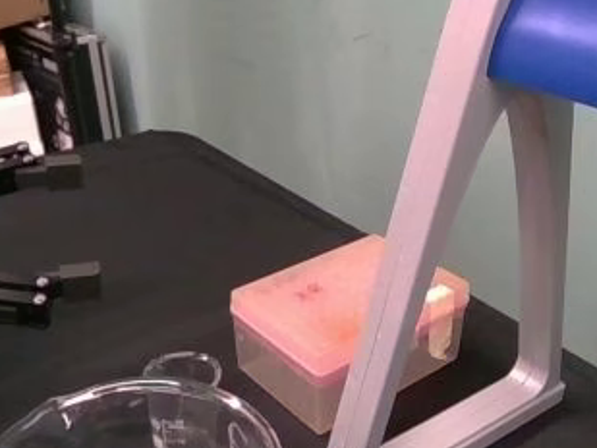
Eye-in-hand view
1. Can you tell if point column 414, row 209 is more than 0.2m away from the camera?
Yes
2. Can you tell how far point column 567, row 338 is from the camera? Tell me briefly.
0.832m or so.
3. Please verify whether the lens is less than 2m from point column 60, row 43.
Yes
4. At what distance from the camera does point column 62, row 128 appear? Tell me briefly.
1.753m, roughly.
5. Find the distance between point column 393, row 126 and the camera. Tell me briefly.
0.983m, roughly.
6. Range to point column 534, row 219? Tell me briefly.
Close to 0.363m.
